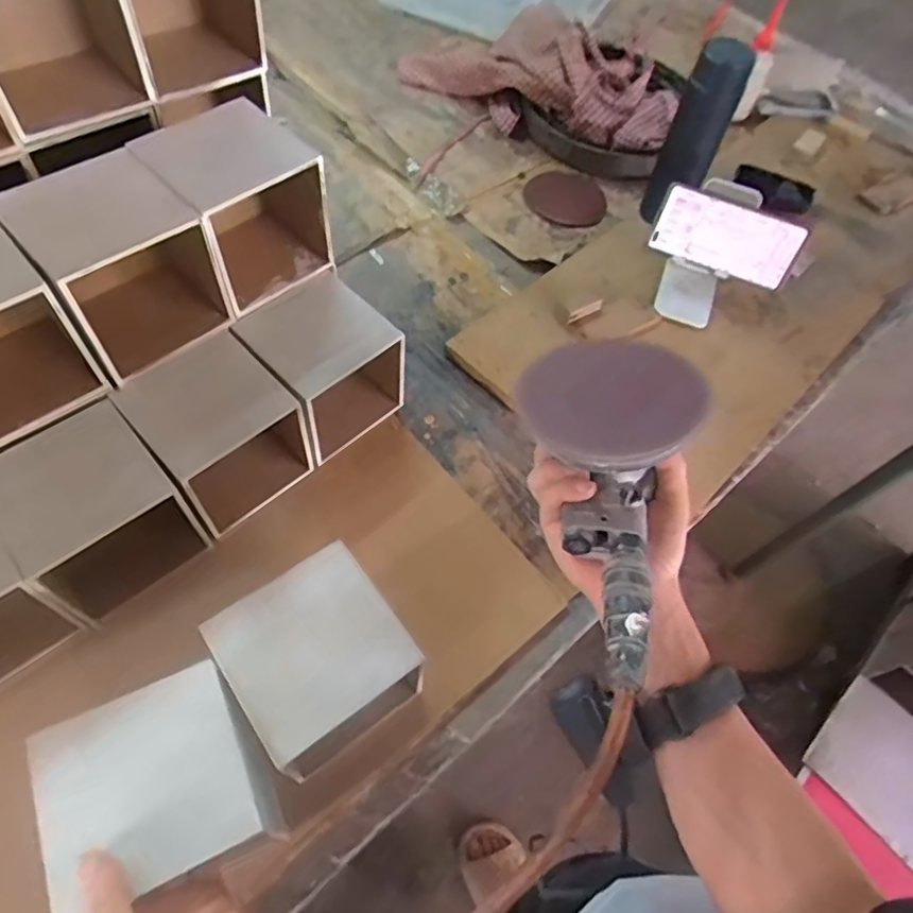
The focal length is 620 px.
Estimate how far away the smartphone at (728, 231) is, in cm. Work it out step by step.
Opposite edges: (659, 214), (792, 264)
Real span across the line of sight ~ 16.1 cm
Span in pixels = sqrt((792 - 659)**2 + (264 - 214)**2) = 142 px
Depth = focal length * real span / span in pixels = 620 * 16.1 / 142 = 70.3 cm
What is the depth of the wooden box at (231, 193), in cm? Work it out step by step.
Opposite edges: (199, 115), (304, 278)
Real span across the line of sight ~ 17.1 cm
Span in pixels = sqrt((304 - 199)**2 + (278 - 115)**2) = 194 px
Depth = focal length * real span / span in pixels = 620 * 17.1 / 194 = 54.6 cm
